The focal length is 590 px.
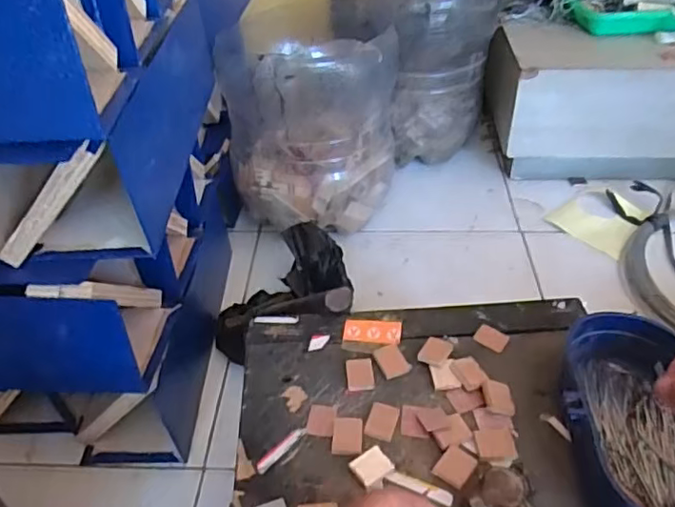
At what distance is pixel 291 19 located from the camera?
1.004 m

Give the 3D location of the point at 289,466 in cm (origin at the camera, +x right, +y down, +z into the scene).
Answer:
(-3.1, 14.0, 38.8)

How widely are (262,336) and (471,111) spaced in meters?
0.644

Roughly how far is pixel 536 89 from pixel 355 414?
2.087 ft

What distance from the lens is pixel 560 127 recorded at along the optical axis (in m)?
0.907

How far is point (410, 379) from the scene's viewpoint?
0.435 m

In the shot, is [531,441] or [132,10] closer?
[531,441]

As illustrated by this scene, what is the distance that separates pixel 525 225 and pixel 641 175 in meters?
0.210

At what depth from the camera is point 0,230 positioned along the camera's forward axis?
48.6cm

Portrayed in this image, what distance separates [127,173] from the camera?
17.73 inches

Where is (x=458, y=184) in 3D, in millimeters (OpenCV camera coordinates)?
(203, -116, 990)

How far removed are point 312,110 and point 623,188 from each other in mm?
535

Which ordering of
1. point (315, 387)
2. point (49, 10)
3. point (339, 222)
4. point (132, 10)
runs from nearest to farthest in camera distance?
point (49, 10)
point (315, 387)
point (132, 10)
point (339, 222)

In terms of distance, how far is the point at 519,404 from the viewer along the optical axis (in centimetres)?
42.0

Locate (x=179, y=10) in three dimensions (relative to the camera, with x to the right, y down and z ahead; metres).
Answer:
(-0.171, -0.262, 0.636)

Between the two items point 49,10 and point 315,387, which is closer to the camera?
point 49,10

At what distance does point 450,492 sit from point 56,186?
349 millimetres

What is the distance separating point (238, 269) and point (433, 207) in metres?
0.326

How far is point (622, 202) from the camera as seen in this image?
918mm

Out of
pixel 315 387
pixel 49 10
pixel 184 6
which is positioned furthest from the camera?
pixel 184 6

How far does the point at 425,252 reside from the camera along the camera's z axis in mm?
865

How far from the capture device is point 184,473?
1.976 ft

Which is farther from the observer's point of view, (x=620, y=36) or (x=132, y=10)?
(x=620, y=36)
